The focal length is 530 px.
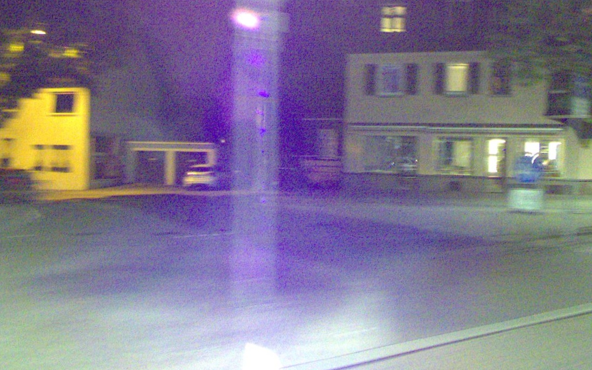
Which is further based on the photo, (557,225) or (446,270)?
(557,225)

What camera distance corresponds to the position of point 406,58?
26.5 m

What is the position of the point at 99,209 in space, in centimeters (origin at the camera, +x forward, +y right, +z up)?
(1391, -527, -62)

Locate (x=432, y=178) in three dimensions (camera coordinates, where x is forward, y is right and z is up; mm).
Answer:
(26685, 6686, 329)

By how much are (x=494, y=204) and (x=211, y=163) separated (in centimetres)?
1650

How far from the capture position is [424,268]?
7.48 m

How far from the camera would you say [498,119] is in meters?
25.8

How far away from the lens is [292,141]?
118ft

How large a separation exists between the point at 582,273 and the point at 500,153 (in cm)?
2056

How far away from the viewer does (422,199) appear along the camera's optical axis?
19.5 metres

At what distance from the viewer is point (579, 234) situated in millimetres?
11393

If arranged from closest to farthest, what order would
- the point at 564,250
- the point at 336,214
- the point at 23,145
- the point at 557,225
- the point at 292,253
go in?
the point at 292,253
the point at 564,250
the point at 557,225
the point at 336,214
the point at 23,145

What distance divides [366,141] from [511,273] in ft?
66.0

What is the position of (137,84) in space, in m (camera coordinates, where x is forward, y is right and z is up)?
(36.15, -11.09, 6.77)

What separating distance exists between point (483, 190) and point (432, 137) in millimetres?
4091

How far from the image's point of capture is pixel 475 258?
8431 millimetres

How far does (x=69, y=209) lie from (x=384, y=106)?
1746 centimetres

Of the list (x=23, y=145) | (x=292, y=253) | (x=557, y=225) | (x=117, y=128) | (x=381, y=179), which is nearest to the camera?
(x=292, y=253)

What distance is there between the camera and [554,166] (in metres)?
25.7

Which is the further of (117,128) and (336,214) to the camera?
(117,128)

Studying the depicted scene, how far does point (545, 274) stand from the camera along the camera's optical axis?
23.8ft

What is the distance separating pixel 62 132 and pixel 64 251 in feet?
81.4

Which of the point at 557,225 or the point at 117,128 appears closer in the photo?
the point at 557,225
